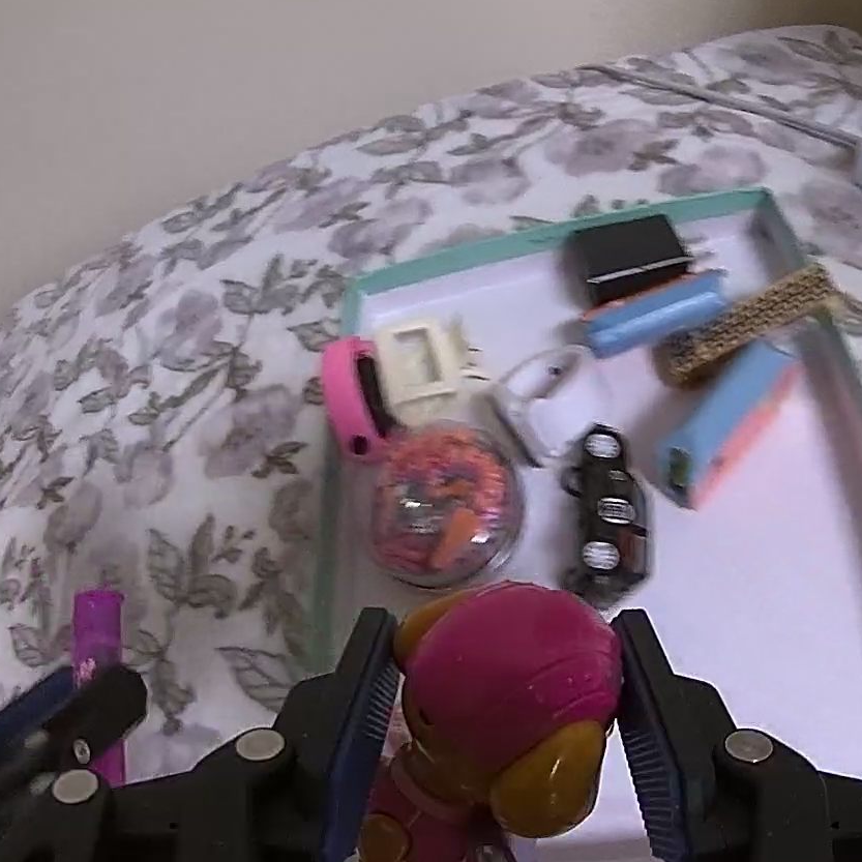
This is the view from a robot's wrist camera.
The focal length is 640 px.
- Not the length, the width: how wide is the pink helmet in centimetres? Return JSON.
- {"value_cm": 3}
- What's farther from the viewpoint: the pink helmet or the black toy car @ x=614, y=539? Return JSON.
- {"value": "black toy car"}
